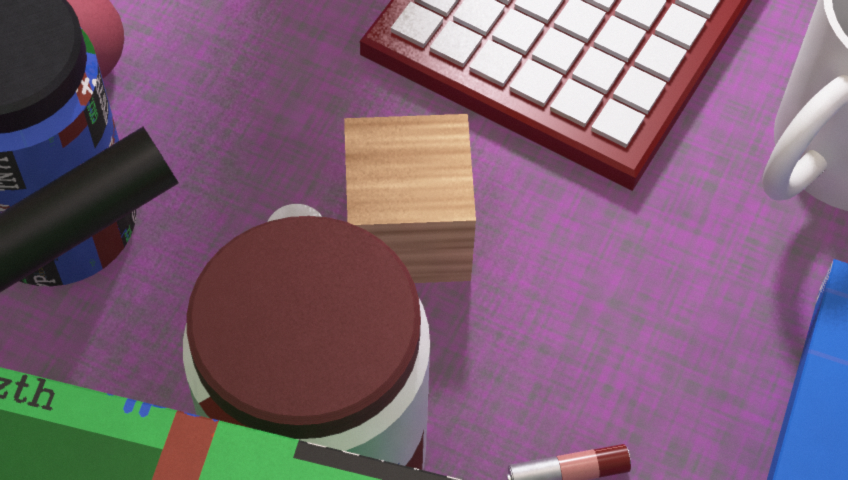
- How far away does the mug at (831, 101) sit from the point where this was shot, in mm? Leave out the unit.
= 588
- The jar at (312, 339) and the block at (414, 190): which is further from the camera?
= block
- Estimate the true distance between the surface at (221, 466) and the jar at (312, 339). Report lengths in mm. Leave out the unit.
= 122
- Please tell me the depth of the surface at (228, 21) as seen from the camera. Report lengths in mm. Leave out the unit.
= 701
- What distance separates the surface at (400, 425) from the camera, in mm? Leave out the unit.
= 517
